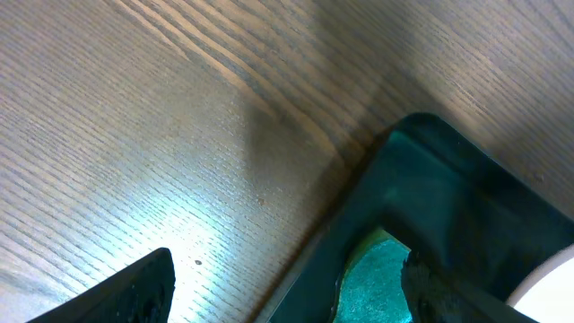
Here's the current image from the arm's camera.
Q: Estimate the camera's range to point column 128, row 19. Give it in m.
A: 0.200 m
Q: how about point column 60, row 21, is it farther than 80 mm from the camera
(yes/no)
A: yes
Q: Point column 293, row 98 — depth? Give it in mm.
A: 216 mm
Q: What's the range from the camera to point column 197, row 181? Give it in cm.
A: 20.8 cm
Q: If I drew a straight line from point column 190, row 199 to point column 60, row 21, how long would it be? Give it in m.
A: 0.149 m
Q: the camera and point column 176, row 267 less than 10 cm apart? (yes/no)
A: no
